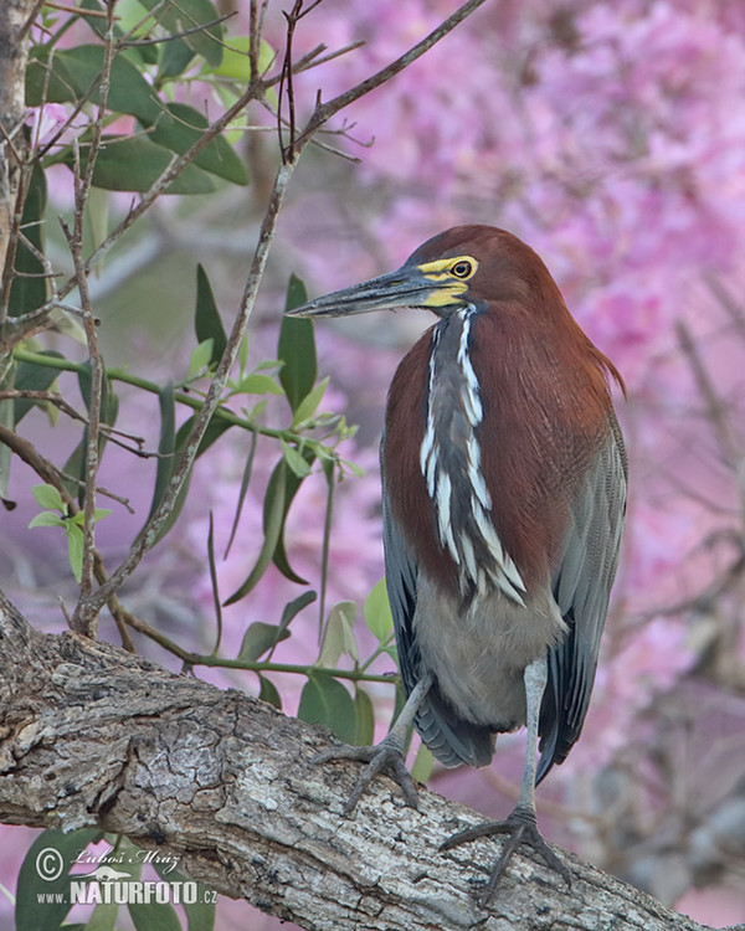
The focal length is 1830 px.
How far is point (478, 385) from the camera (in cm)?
133.3
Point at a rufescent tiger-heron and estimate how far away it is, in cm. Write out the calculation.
Pixel: (491, 514)
Opposite edges: (486, 226), (491, 891)
Apparent span = sqrt((491 - 486)**2 + (891 - 226)**2) = 665 px
Actual span ~ 50.0 cm
Depth = focal length * actual span / apparent span = 1830 * 50.0 / 665 = 137.6 cm
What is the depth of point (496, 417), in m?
1.327
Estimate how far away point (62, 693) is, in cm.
119.5
